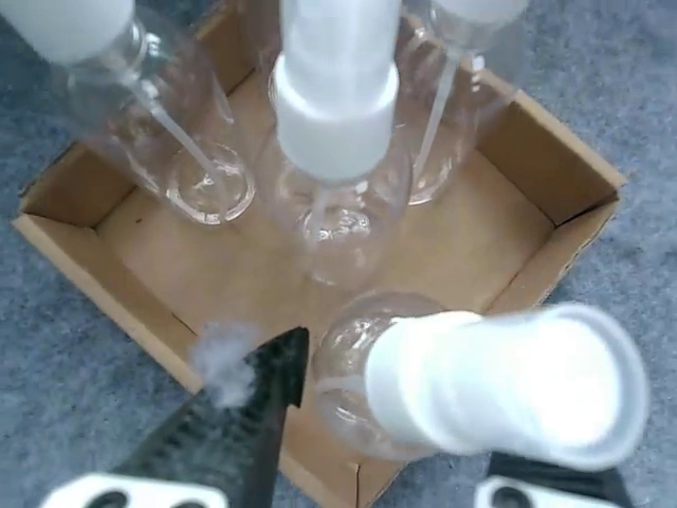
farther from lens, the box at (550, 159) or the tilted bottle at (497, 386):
the box
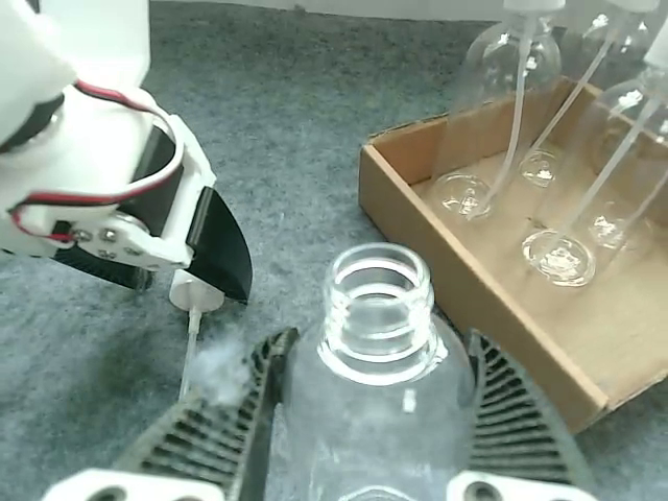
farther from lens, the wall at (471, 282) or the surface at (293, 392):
the wall at (471, 282)
